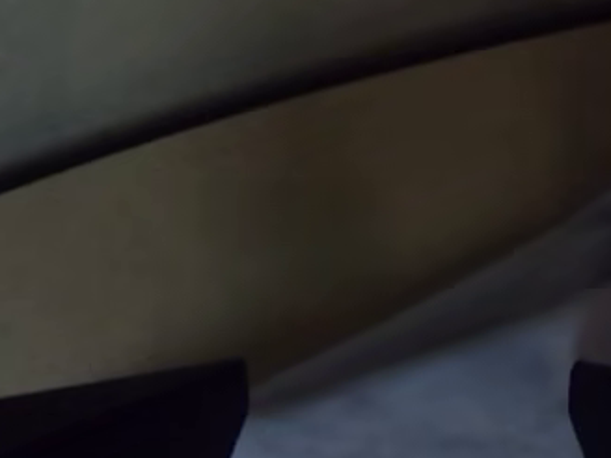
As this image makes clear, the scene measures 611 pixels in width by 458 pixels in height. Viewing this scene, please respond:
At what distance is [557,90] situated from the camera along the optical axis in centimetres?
17.4

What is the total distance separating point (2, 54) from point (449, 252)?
12.8cm

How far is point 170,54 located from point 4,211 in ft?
0.217

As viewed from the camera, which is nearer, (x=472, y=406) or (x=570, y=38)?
(x=472, y=406)

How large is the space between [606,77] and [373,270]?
9.3 cm

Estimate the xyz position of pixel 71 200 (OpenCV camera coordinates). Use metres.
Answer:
(-0.066, -0.008, 0.174)

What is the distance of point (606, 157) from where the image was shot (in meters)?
0.165

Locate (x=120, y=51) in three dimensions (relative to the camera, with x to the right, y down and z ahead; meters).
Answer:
(-0.051, -0.047, 0.165)

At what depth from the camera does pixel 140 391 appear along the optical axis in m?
0.078

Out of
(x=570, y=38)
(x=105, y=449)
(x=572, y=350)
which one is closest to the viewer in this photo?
(x=105, y=449)

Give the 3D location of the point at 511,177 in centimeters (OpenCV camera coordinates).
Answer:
(5.5, -1.4, 16.7)

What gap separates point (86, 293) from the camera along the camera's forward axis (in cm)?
16.4

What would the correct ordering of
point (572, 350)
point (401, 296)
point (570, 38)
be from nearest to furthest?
point (572, 350), point (401, 296), point (570, 38)

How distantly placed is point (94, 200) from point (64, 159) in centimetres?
3.5

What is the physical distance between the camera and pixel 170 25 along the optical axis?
162mm

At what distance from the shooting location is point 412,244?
0.533 ft

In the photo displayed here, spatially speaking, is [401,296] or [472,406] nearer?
[472,406]

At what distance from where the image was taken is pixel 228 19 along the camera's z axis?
0.165 m

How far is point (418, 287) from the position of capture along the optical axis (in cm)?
15.8

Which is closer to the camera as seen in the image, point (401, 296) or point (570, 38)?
point (401, 296)

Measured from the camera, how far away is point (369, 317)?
15.6 cm

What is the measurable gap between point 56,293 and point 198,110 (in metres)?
0.070

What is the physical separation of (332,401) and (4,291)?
0.100 meters
